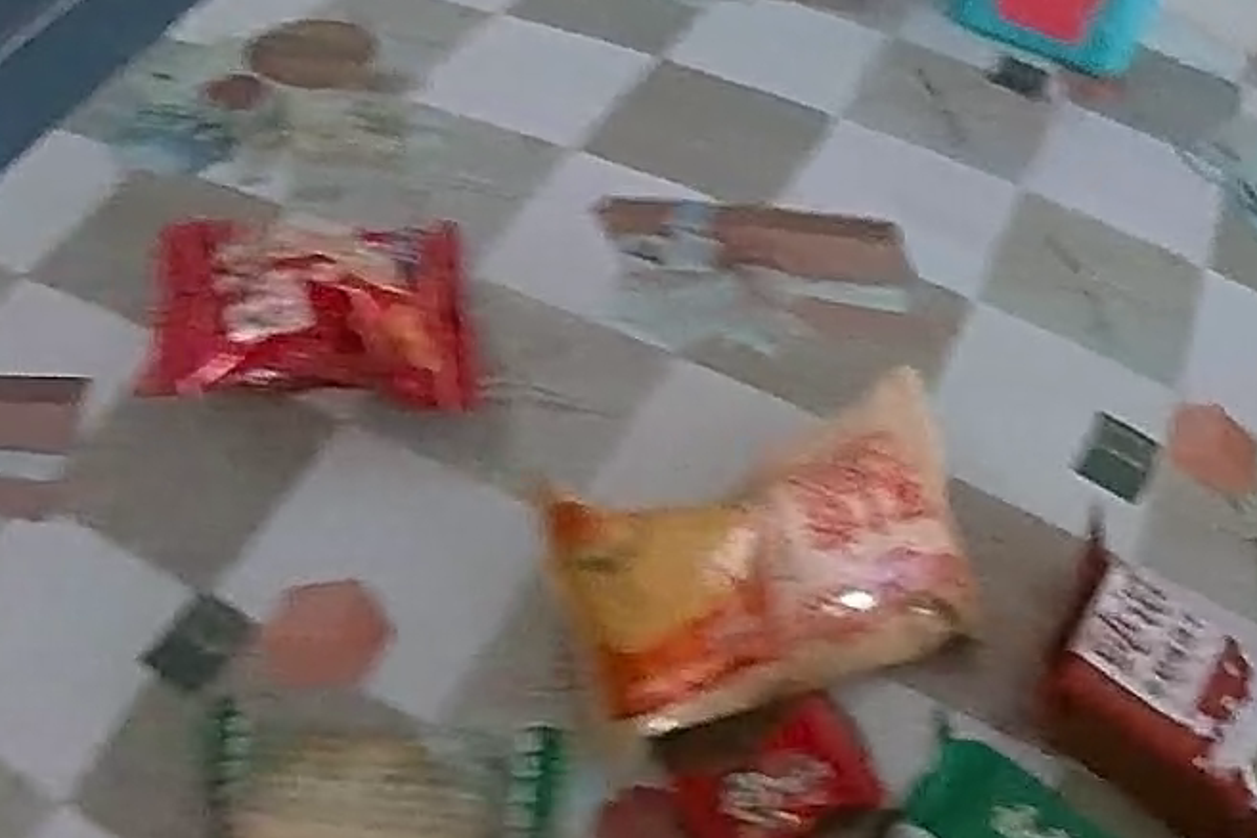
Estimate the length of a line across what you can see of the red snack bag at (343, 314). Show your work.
Physical size: about 8.1 cm
Opposite edges: (155, 310), (465, 318)
Apparent size = sqrt((465 - 155)^2 + (318 - 310)^2) = 310 px
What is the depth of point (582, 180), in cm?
35.0
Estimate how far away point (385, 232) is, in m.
0.321
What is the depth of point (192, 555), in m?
0.289
